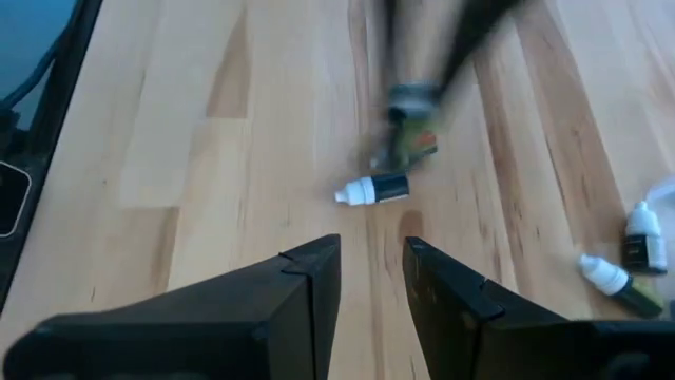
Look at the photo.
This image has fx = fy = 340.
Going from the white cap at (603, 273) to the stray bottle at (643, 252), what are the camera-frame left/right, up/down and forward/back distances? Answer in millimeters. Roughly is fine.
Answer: Right by 30 mm, up by 12 mm, forward by 7 mm
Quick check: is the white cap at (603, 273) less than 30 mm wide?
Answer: Yes
